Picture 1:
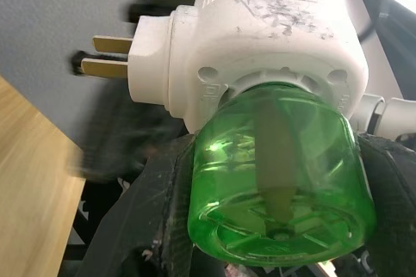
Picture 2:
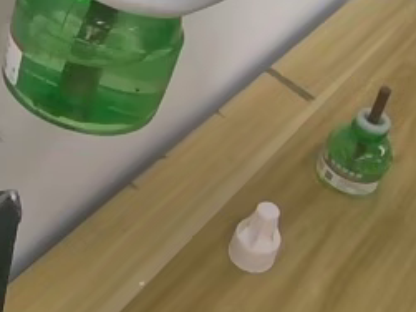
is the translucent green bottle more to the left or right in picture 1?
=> right
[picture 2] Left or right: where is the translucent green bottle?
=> left
